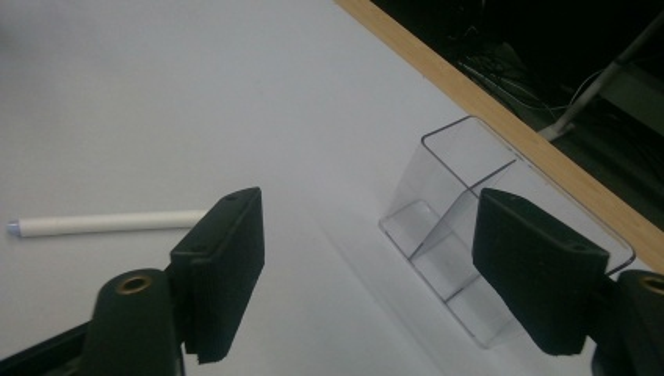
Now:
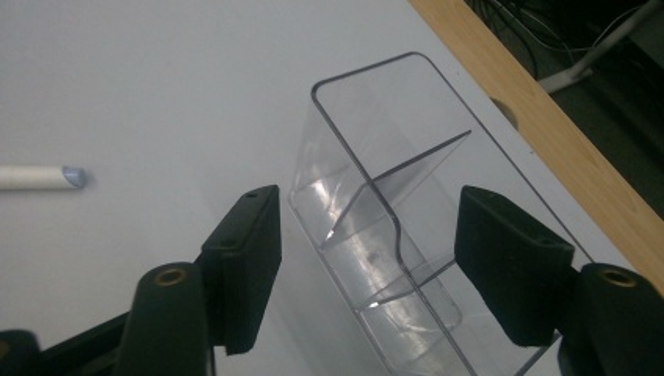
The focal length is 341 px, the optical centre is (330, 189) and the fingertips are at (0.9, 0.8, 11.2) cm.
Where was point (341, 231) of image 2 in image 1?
[427, 244]
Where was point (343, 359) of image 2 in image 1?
[444, 338]
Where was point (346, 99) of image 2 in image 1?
[443, 144]
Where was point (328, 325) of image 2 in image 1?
[426, 313]
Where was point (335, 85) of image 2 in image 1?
[435, 136]
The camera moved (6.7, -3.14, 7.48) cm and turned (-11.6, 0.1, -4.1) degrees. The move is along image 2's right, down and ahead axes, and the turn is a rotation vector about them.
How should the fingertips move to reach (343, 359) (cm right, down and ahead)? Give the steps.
Match in image 1: (444, 338)
Lens distortion: small
Corrected for the turn = (444, 338) rotated by (11.6, -0.1, 4.1) degrees = (428, 269)
Disparity in y = 269 - 359 = -90 px
Pixels from centre = 269 - 189 = 80 px
Depth = (focal length * move down - pixels from centre * move ahead) / disparity = (341 * (-3.14) - 80 * 7.48) / (-90) = (-1070.74 - 598.4) / (-90) = -1669.14 / (-90) = 18.5 cm
Right of the camera = (x - centre x) * depth / focal length = (343 - 330) * 18.5 / 341 = 0.7 cm
Down from the camera = (y - centre y) * depth / focal length = (359 - 189) * 18.5 / 341 = 9.2 cm
Offset = (right, down, depth) - fingertips = (0.7, 9.2, 18.5) - (0.9, 0.8, 11.2) = (-0.2, 8.4, 7.3) cm
If I closed now, would that point be between the fingertips? no
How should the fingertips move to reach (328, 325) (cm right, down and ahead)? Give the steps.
Match in image 1: (426, 313)
Lens distortion: small
Corrected for the turn = (426, 313) rotated by (11.6, -0.1, 4.1) degrees = (414, 245)
Disparity in x = 414 - 328 = 86 px
Pixels from centre = 414 - 330 = 84 px
Depth = (focal length * move right - pixels from centre * move ahead) / disparity = (341 * 6.7 - 84 * 7.48) / 86 = (2284.7 - 628.32) / 86 = 1656.38 / 86 = 19.3 cm
Right of the camera = (x - centre x) * depth / focal length = (328 - 330) * 19.3 / 341 = -0.1 cm
Down from the camera = (y - centre y) * depth / focal length = (325 - 189) * 19.3 / 341 = 7.7 cm
Offset = (right, down, depth) - fingertips = (-0.1, 7.7, 19.3) - (0.9, 0.8, 11.2) = (-1.0, 6.9, 8.1) cm
If I closed now, would that point be between the fingertips? no
